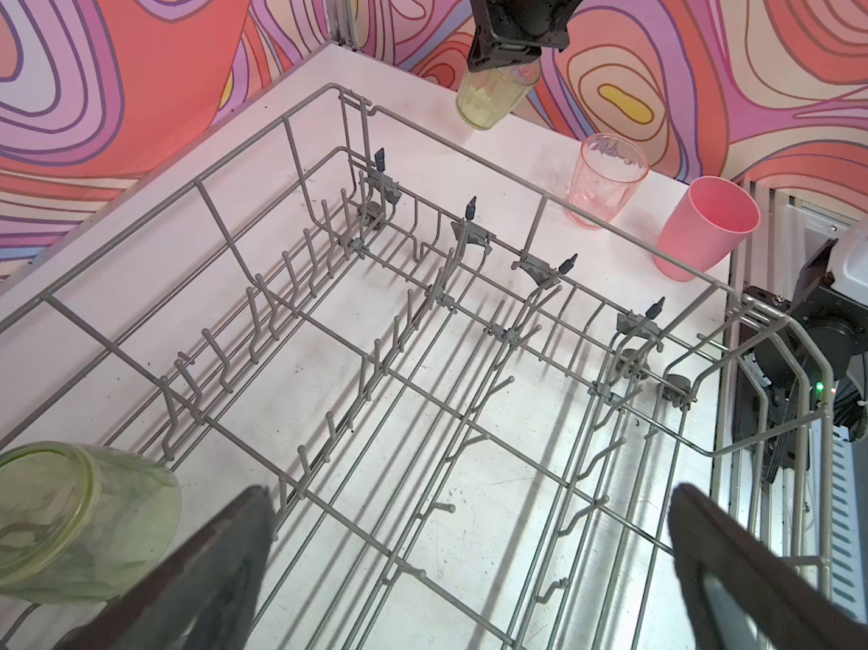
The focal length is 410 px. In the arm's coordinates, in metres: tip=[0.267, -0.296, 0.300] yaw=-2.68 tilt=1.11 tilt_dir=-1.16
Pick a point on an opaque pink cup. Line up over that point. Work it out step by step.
Opaque pink cup: pixel (712, 241)
Where the gripper would land: (431, 577)
Offset right in the picture ≈ 0.291 m
Offset up in the picture ≈ 0.277 m
Picture right, in the arm's axes = (cos(yaw), sin(yaw)) = (cos(-2.68), sin(-2.68)) = (-0.895, -0.445)
Picture up, in the arm's axes = (-sin(yaw), cos(yaw)) = (0.445, -0.895)
Move = offset right × picture right + offset up × picture up = 0.291 × (-0.895, -0.445) + 0.277 × (0.445, -0.895) = (-0.137, -0.377) m
Target = tip + move = (0.267, -0.296) + (-0.137, -0.377) = (0.130, -0.673) m
Distance to move = √((-0.137)² + (-0.377)²) = 0.401 m
Lined up before moving (within 0.02 m)? 0.401 ≥ 0.02, so no
